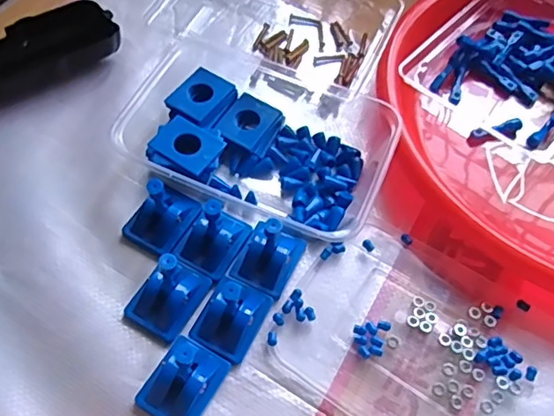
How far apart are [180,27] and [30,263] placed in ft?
0.747

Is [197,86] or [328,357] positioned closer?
[328,357]

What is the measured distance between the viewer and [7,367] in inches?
11.97

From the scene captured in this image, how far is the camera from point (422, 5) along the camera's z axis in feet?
1.455

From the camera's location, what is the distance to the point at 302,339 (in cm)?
33.0

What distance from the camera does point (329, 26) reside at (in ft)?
1.560

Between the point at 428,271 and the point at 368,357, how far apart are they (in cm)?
7.2

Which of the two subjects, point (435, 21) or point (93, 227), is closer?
point (93, 227)

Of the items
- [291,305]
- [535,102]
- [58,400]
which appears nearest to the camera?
[58,400]

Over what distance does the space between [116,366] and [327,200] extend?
0.163 meters

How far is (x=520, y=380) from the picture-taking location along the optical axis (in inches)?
12.64

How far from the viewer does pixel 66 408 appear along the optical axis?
29.5 centimetres

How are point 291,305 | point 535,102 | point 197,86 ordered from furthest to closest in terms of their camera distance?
point 535,102 > point 197,86 > point 291,305

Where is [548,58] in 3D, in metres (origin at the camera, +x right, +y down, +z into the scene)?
(0.210, -0.116, 0.449)

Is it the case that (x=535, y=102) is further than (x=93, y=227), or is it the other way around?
(x=535, y=102)

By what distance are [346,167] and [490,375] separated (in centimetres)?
15.6

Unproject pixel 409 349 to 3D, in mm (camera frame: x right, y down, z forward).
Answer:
(75, 81, 330)

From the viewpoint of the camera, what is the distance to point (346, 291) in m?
0.349

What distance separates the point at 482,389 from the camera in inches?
12.50

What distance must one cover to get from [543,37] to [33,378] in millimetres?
443

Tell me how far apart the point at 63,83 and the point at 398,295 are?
10.95 inches

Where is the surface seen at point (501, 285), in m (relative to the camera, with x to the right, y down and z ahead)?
(0.139, 0.048, 0.357)

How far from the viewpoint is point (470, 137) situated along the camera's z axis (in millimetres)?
418
